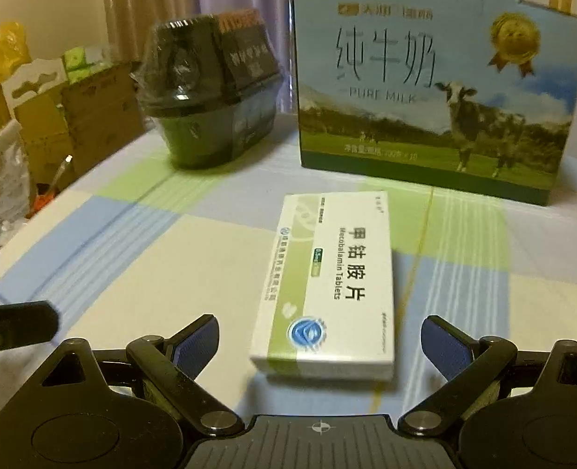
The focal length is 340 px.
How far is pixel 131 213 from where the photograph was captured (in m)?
0.33

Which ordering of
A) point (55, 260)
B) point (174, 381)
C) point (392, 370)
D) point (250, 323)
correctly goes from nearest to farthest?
point (174, 381), point (392, 370), point (250, 323), point (55, 260)

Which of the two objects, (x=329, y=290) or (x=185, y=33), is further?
(x=185, y=33)

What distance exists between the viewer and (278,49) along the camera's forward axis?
45.89 inches

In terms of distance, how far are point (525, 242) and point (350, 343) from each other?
0.20 m

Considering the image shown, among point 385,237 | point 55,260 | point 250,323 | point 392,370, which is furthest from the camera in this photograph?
point 55,260

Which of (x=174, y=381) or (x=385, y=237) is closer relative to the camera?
(x=174, y=381)

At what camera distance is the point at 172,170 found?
40.2cm

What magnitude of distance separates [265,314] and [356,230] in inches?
2.92

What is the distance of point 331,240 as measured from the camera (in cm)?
20.3

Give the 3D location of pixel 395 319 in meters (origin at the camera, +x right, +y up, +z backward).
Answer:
(0.067, -0.054, -0.210)

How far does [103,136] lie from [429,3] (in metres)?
1.06

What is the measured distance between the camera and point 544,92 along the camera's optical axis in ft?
0.74

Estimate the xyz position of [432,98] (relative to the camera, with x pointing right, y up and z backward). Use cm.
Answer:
(12.7, 12.4, -27.8)

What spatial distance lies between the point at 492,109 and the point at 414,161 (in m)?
0.09

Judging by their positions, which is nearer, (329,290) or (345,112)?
(329,290)

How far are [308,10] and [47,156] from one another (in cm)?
97.2

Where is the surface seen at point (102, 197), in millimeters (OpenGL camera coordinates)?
(-219, 43, -368)

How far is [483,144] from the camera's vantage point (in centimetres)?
28.2

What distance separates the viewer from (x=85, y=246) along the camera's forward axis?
0.30 metres

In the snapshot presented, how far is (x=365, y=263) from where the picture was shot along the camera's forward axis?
0.615ft

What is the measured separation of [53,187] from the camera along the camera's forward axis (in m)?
0.87

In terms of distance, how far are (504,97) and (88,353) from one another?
0.33 metres
